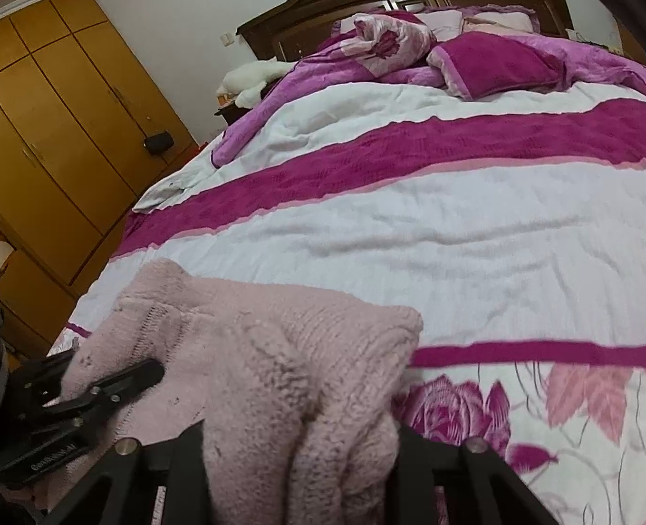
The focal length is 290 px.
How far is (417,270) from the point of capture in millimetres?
210

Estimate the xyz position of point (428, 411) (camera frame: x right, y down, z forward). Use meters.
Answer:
(0.059, 0.079, 0.137)

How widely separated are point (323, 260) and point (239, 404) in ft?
0.652

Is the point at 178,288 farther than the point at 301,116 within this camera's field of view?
No

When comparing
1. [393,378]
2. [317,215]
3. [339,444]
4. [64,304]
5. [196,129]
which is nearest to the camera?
[339,444]

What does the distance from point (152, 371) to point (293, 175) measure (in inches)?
13.59

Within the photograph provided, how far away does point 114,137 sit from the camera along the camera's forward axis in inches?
60.60

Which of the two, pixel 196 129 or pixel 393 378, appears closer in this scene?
pixel 393 378

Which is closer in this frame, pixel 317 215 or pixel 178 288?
pixel 178 288

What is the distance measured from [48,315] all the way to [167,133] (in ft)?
5.257

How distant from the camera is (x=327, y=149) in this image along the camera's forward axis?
1.486ft

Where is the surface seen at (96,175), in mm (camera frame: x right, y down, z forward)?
(-1460, -630, 1434)

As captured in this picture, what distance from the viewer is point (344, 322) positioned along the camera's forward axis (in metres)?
0.102

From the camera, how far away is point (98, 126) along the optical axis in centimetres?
140.9

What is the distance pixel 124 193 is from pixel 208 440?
2.124 m

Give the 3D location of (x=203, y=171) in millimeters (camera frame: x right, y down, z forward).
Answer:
(-302, -242, 686)

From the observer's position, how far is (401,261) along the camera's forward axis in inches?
8.77

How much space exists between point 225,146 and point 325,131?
282 millimetres

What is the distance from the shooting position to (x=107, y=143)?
1490 mm

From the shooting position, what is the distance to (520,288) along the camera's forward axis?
16.3 centimetres

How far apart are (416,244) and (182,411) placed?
0.664 ft

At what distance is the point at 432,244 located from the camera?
221 mm

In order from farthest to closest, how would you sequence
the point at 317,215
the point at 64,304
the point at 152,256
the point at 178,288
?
the point at 64,304
the point at 152,256
the point at 317,215
the point at 178,288
